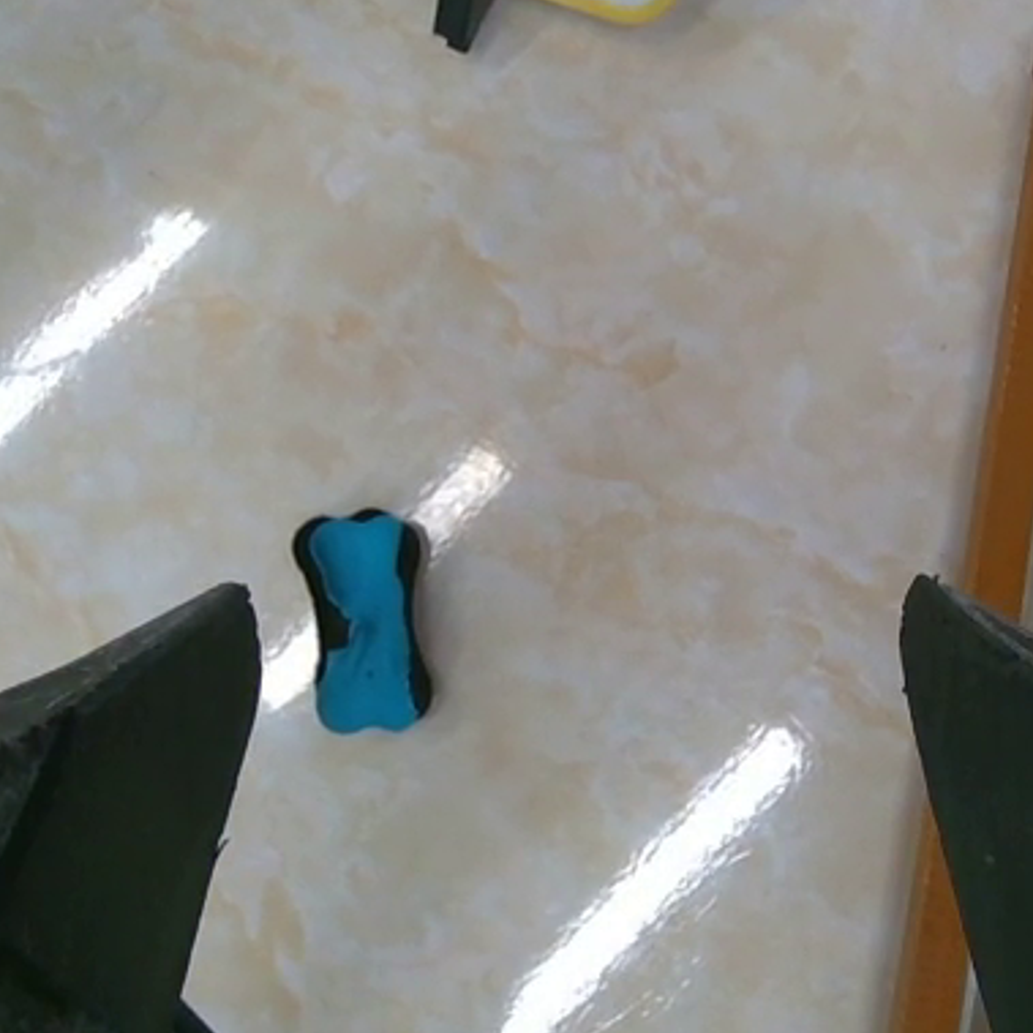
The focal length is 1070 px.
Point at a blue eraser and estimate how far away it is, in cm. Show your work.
Location: (358, 560)
Endpoints: (356, 517), (371, 726)
Size in the image = √((371 − 356)² + (726 − 517)²) = 210 px
True size ≈ 7.1 cm
Distance from the camera = focal length × true size / size in the image = 1070 × 7.1 / 210 = 36.2 cm
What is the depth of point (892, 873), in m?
0.38
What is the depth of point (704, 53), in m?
0.41
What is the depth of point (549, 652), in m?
0.39
